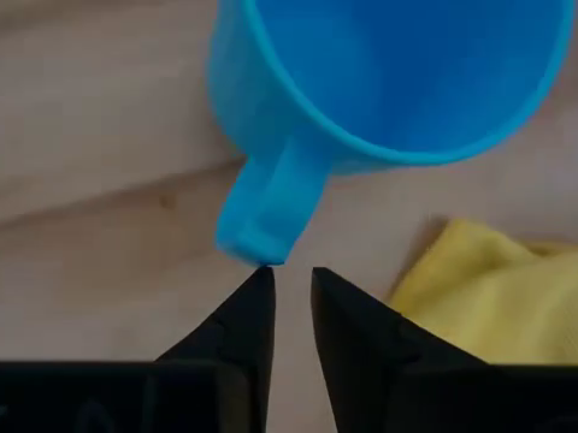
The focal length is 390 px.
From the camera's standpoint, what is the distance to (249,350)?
62 millimetres

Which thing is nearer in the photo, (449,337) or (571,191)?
(449,337)

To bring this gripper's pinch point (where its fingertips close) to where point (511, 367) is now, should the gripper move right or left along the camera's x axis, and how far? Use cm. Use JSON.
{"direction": "right", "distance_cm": 1.9}

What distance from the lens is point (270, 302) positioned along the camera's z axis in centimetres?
8.3

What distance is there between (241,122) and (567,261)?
0.17 meters

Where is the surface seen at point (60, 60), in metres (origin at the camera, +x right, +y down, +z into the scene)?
(-0.093, -0.064, 0.151)

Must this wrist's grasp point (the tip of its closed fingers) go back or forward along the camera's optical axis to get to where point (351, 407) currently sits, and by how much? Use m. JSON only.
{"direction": "back", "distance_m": 0.036}

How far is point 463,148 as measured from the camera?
103 mm

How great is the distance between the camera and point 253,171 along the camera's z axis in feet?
0.37

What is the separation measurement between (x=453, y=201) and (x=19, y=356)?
21.9 cm

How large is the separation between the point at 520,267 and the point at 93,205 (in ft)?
0.64

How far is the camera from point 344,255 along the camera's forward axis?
197 mm

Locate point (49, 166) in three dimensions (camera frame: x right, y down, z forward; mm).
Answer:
(-98, -21, 152)

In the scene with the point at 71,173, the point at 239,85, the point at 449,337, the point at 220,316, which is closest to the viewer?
the point at 220,316

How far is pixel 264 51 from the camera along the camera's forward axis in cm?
8.7

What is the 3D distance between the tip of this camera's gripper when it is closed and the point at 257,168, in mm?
35

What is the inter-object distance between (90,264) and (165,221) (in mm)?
36

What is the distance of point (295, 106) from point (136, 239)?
107mm

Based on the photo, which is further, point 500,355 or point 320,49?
point 500,355

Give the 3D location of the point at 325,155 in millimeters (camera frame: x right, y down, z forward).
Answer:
(9, -15, 101)

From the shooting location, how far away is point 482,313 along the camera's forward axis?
0.18 meters

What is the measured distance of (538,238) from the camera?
0.23 metres

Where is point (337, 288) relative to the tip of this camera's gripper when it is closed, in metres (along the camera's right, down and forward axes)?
(0.010, -0.004, -0.021)

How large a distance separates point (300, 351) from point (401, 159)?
128 mm

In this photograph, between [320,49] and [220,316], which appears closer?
[220,316]

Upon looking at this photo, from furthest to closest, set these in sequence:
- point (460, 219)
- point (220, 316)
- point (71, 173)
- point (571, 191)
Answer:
1. point (571, 191)
2. point (460, 219)
3. point (71, 173)
4. point (220, 316)

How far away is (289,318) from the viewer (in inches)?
7.43
